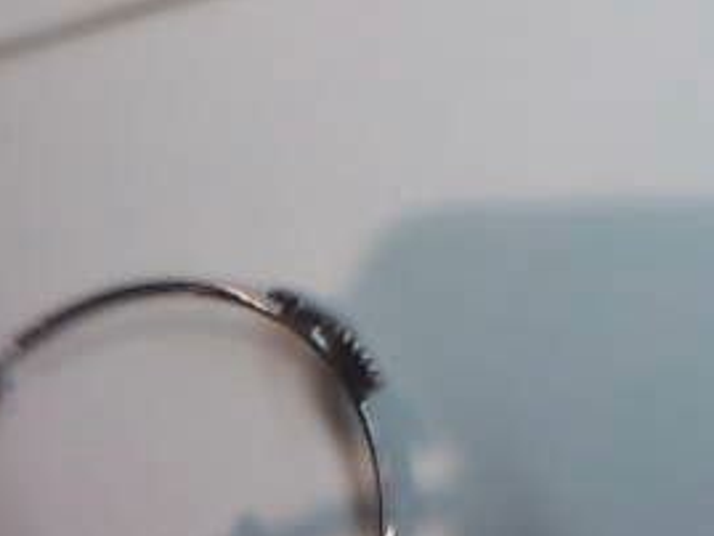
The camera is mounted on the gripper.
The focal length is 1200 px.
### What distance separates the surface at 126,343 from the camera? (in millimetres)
149 mm

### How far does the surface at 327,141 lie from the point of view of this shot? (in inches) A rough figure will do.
6 in

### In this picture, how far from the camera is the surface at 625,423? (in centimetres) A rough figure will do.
14 cm

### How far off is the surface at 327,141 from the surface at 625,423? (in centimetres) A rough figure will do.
5 cm

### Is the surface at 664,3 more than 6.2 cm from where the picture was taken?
Yes

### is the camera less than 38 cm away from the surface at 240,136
Yes

